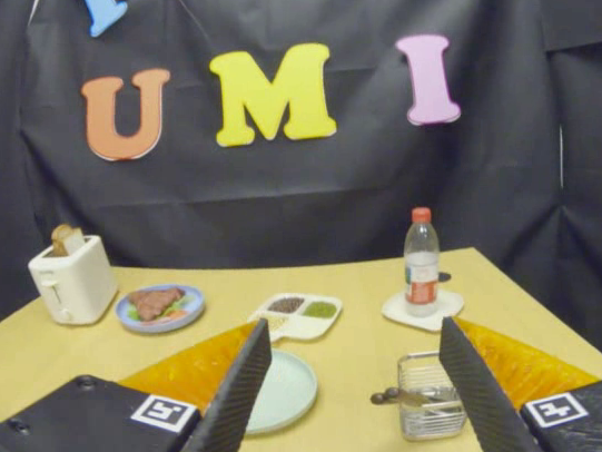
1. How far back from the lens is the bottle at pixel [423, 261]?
around 579mm
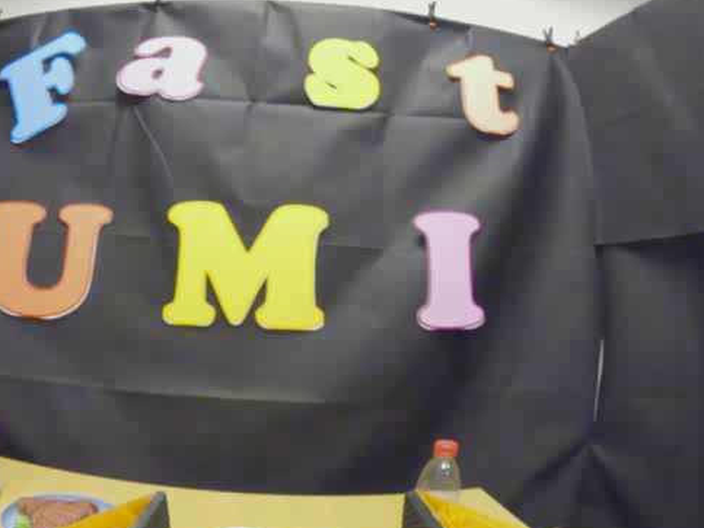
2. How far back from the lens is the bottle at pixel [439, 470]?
around 536mm
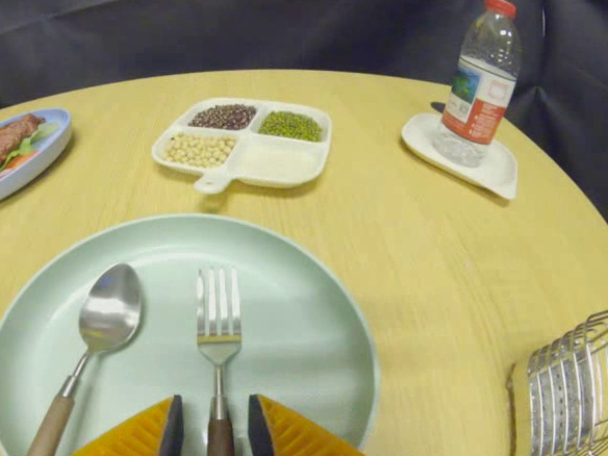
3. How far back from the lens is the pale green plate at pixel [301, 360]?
around 160mm
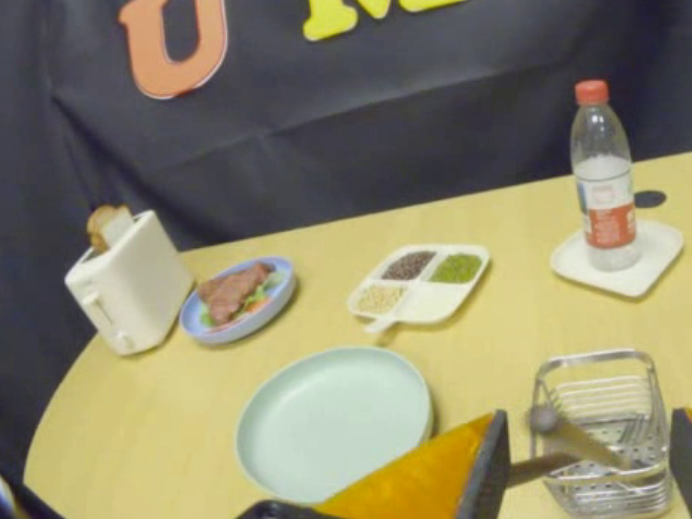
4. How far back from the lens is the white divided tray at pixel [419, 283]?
around 590mm
